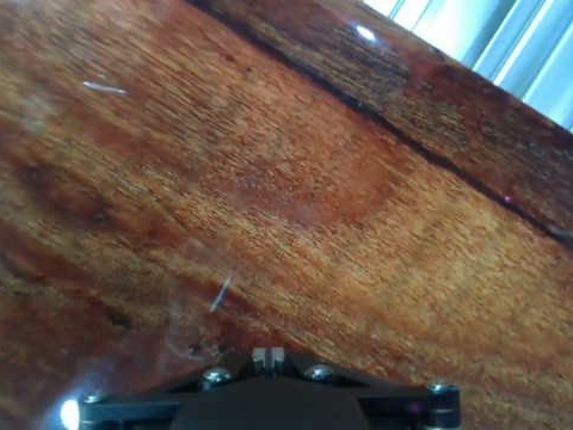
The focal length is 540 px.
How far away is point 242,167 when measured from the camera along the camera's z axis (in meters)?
0.365

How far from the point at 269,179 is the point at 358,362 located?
0.137m

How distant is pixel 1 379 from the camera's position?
0.370 metres

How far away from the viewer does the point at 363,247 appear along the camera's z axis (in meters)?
0.366

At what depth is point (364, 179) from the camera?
36.5 centimetres

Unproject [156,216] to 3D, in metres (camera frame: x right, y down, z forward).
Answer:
(-0.088, 0.001, 0.366)

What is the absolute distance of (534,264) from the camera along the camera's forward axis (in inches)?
14.43

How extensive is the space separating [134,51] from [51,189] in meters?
0.109

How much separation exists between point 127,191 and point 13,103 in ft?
0.318

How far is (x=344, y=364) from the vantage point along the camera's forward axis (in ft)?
1.201

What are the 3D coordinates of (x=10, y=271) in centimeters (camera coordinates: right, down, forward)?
(-18.8, 3.9, 36.7)

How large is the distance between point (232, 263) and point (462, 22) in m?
0.223

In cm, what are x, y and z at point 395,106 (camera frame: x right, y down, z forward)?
(7.3, -7.3, 36.3)

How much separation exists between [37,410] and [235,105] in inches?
9.78

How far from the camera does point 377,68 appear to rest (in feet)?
1.189

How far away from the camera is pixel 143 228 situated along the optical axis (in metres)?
0.366

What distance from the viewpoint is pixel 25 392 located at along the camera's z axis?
37.0cm

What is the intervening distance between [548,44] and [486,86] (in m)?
0.049
